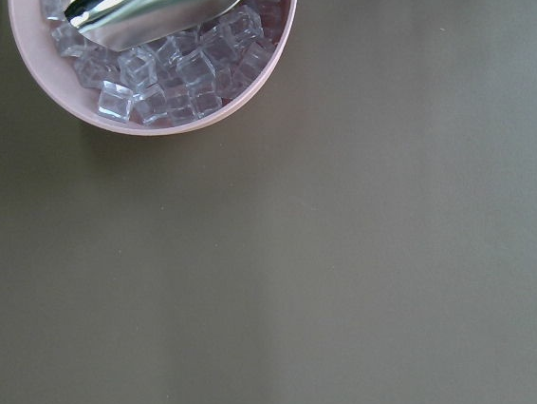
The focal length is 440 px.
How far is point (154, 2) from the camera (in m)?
0.311
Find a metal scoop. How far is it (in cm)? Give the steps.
Location: (122, 12)
Edges: (65, 13), (222, 13)
Size in the image = 222 - 65 = 157 px
Actual size ≈ 12.0 cm
Distance from the camera = focal length * actual size / size in the image = 440 * 12.0 / 157 = 33.6 cm
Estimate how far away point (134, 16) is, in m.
0.319
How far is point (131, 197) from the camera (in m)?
0.398
